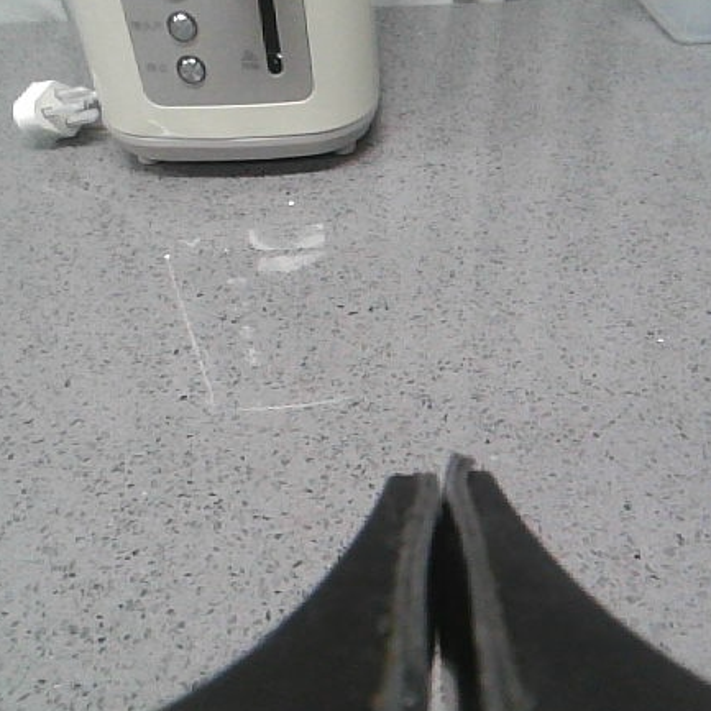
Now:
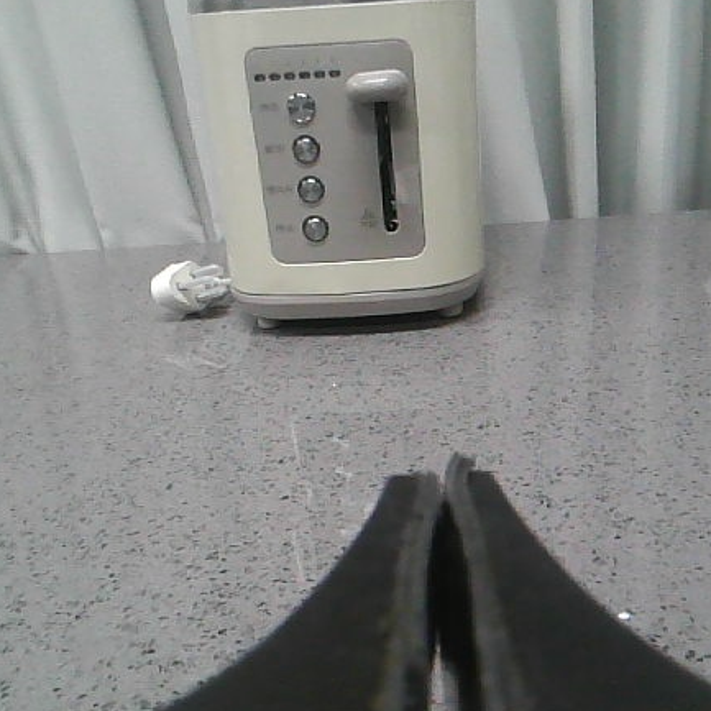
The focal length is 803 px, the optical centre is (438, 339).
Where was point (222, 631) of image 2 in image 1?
[135, 551]
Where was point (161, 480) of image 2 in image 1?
[58, 375]
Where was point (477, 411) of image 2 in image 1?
[367, 288]
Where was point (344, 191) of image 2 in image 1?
[219, 29]
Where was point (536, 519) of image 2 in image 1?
[419, 423]
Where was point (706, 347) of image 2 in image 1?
[591, 205]
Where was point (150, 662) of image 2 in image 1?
[72, 586]
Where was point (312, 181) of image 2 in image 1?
[183, 17]
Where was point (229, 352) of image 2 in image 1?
[109, 198]
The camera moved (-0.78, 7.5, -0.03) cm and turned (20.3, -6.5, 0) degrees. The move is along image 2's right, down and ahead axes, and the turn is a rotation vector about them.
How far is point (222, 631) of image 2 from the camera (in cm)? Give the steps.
Same point in image 1: (135, 551)
Lens distortion: small
Without the rotation = (135, 551) rotated by (-20.3, 6.5, 0) degrees = (193, 886)
Disparity in y = 886 - 631 = 255 px
Pixels from centre = 886 - 339 = 547 px
Depth = (focal length * move down - pixels from centre * move ahead) / disparity = (803 * 7.5 - 547 * (-0.03)) / 255 = (6022.5 - (-16.41)) / 255 = 6038.91 / 255 = 23.7 cm
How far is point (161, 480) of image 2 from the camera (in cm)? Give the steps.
Same point in image 1: (58, 375)
Lens distortion: small
Without the rotation = (58, 375) rotated by (-20.3, 6.5, 0) degrees = (139, 669)
Disparity in y = 669 - 480 = 189 px
Pixels from centre = 669 - 339 = 330 px
Depth = (focal length * move down - pixels from centre * move ahead) / disparity = (803 * 7.5 - 330 * (-0.03)) / 189 = (6022.5 - (-9.9)) / 189 = 6032.4 / 189 = 31.9 cm
